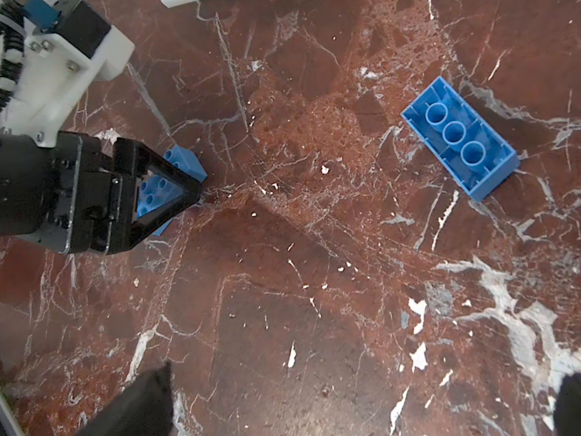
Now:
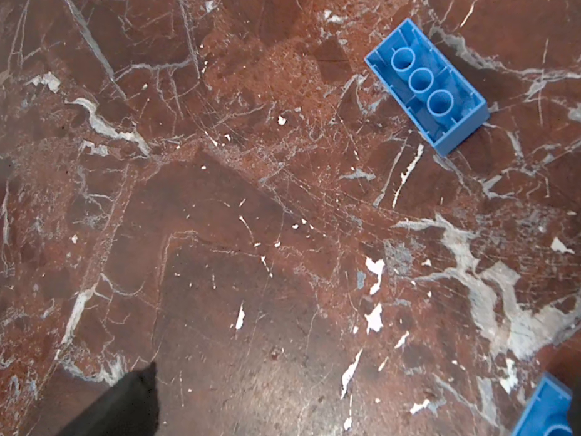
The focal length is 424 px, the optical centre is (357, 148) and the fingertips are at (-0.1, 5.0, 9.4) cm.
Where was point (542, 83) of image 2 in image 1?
[568, 131]
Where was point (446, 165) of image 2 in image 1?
[480, 210]
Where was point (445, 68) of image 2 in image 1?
[476, 121]
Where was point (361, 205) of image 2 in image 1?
[402, 248]
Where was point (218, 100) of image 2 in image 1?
[266, 152]
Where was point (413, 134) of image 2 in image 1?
[448, 180]
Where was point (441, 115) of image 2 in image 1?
[474, 165]
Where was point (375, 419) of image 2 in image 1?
out of view
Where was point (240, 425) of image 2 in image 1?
out of view
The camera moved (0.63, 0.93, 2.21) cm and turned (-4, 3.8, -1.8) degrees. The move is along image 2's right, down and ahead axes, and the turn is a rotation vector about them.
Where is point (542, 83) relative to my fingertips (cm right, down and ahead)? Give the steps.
Match in image 1: (568, 131)
Lens distortion: small, but non-square pixels can throw off triangulation
Estimated depth ≈ 21.4 cm
Right of the camera ≈ 9.4 cm
Down from the camera ≈ -3.1 cm
Offset = (right, down, depth) - fingertips = (9.4, -3.1, 21.4) - (-0.1, 5.0, 9.4) = (9.5, -8.1, 12.0) cm
If I closed now, would that point be between the fingertips? no
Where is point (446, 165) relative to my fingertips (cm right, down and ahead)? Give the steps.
Match in image 1: (480, 210)
Lens distortion: small, but non-square pixels can throw off triangulation
Estimated depth ≈ 22.2 cm
Right of the camera = (x - centre x) · depth / focal length = (446 - 357) · 22.2 / 424 = 4.7 cm
Down from the camera = (y - centre y) · depth / focal length = (165 - 148) · 22.2 / 424 = 0.9 cm
Offset = (right, down, depth) - fingertips = (4.7, 0.9, 22.2) - (-0.1, 5.0, 9.4) = (4.8, -4.1, 12.8) cm
If I closed now, would that point be between the fingertips? no
